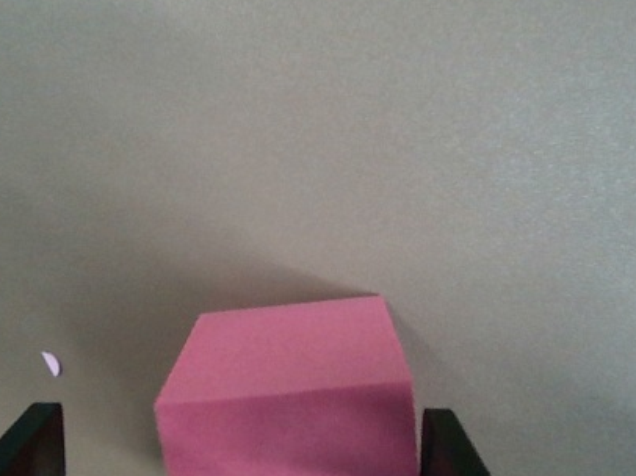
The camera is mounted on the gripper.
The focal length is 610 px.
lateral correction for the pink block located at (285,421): Right
